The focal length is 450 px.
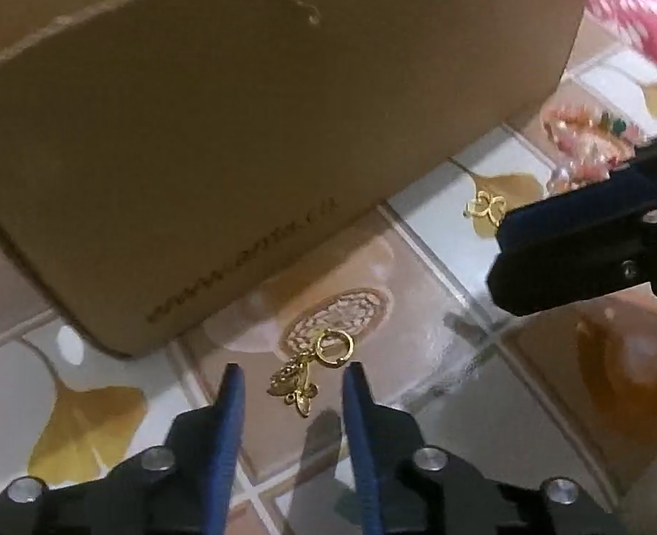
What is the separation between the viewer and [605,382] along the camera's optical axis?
139mm

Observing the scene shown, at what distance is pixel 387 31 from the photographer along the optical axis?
0.357 feet

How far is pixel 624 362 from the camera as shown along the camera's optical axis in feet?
0.467

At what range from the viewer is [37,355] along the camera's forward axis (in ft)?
0.462

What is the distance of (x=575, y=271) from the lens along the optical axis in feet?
0.319

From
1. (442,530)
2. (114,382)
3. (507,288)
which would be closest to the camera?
(442,530)

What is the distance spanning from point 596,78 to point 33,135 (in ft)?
1.062

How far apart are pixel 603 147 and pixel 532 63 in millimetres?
68

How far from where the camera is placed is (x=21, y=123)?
0.204 ft

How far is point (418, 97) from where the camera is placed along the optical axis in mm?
143

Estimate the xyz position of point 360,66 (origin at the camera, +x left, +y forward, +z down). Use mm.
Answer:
(-9, 113, -55)

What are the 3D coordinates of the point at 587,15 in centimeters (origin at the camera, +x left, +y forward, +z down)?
(-22.7, 28.8, -21.4)

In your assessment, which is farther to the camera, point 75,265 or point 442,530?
point 75,265

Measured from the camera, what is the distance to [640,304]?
156mm

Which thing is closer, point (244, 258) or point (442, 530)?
point (442, 530)

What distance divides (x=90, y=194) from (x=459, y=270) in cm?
13.1

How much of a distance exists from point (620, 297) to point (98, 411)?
8.18 inches
